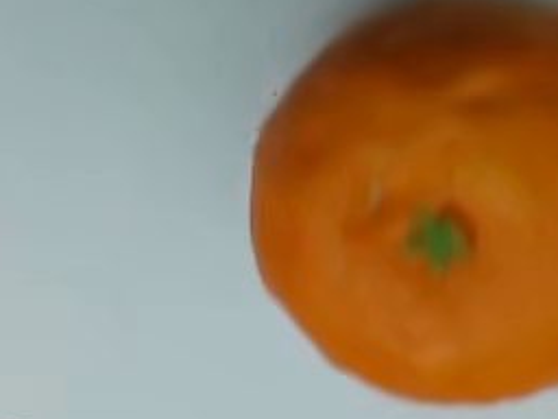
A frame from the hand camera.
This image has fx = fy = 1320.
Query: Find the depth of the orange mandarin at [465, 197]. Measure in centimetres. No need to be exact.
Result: about 20 centimetres
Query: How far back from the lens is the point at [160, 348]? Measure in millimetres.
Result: about 281 millimetres
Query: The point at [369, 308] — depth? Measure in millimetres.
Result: about 211 millimetres
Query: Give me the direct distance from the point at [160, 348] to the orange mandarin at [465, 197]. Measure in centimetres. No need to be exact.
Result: about 10 centimetres
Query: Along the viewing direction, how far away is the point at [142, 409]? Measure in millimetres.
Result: about 287 millimetres
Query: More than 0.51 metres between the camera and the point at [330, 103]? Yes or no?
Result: no
